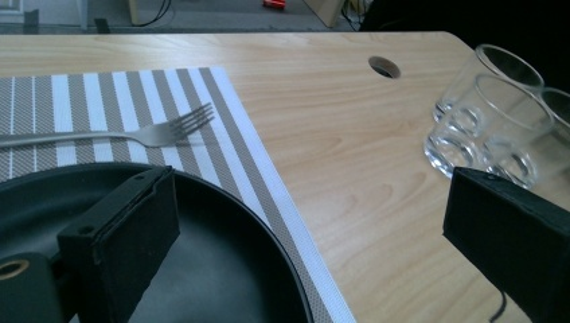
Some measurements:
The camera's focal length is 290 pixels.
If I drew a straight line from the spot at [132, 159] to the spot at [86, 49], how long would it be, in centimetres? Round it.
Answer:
14 centimetres
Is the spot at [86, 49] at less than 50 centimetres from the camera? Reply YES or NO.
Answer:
YES
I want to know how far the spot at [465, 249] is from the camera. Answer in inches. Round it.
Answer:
3 inches
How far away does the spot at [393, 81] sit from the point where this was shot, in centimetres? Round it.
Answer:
39 centimetres
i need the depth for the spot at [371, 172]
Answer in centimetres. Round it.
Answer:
27 centimetres
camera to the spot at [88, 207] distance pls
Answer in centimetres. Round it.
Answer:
17 centimetres
